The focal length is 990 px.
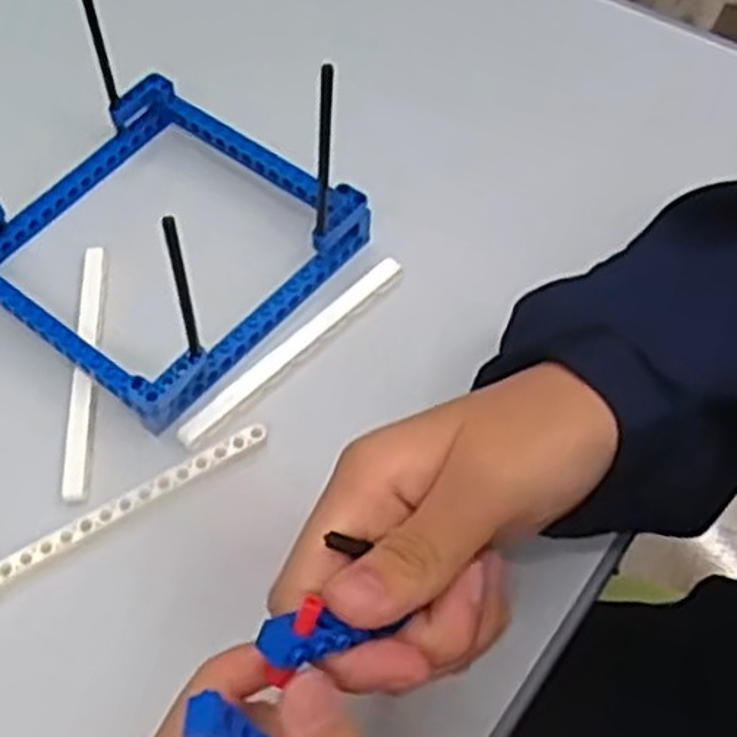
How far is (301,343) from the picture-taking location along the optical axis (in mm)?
401

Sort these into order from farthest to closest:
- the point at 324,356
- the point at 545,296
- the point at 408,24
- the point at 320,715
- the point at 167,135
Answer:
the point at 408,24, the point at 167,135, the point at 324,356, the point at 545,296, the point at 320,715

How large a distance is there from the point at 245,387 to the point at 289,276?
0.051 m

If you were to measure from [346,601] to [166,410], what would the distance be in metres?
0.144

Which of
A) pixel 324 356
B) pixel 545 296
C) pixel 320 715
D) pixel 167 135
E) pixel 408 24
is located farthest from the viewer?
pixel 408 24

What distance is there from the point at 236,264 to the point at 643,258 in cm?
16.5

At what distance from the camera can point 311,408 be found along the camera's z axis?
0.396m

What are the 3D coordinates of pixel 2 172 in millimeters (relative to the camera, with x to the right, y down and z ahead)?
(-180, -96, 470)

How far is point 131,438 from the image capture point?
37.9 cm

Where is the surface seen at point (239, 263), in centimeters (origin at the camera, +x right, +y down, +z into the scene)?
(-5.5, -4.5, 41.5)

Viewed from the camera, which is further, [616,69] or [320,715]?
[616,69]

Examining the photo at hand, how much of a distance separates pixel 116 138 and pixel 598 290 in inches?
9.10

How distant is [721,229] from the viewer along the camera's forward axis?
0.386m

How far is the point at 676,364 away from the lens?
12.19 inches

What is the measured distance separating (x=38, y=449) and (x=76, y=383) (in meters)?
0.030

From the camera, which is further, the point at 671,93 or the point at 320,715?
the point at 671,93

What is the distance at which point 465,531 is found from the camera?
0.847 ft

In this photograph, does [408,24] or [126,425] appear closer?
[126,425]

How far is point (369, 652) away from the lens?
0.825 feet

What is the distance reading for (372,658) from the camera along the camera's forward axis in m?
0.251

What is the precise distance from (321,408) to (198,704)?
0.189m

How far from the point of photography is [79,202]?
434mm

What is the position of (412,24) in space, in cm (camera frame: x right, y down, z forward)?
(2.2, -18.2, 52.1)
